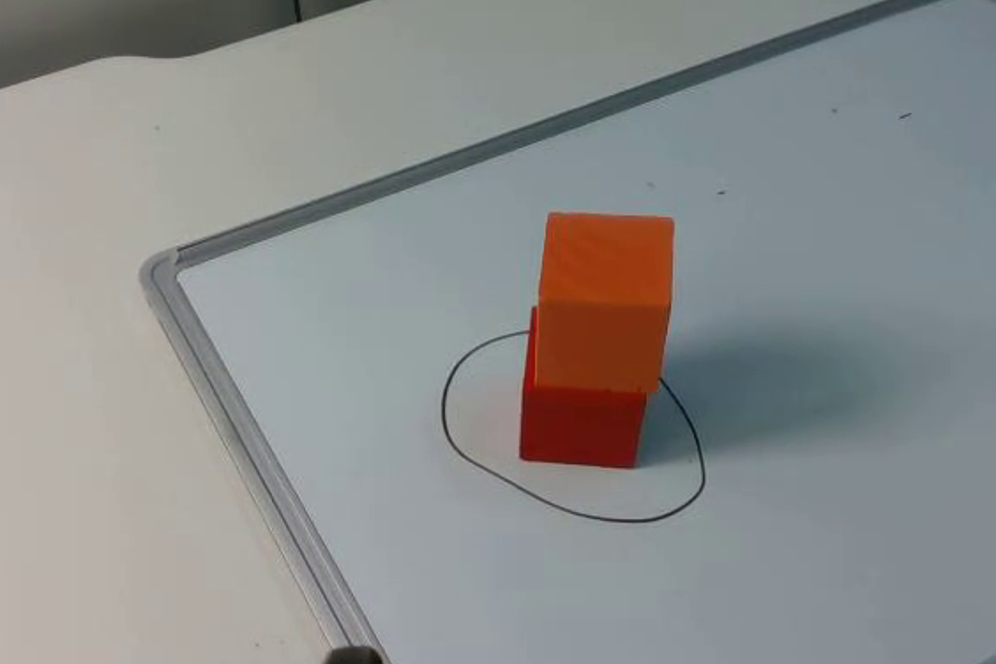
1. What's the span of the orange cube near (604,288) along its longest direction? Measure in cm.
Roughly 6.8 centimetres
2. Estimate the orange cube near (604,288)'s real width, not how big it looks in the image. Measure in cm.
Roughly 4.8 centimetres
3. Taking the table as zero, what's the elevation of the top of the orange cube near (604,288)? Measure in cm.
Roughly 10.6 centimetres
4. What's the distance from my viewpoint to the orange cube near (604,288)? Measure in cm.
Roughly 40.5 centimetres
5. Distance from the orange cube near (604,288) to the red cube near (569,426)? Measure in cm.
Roughly 7.4 centimetres
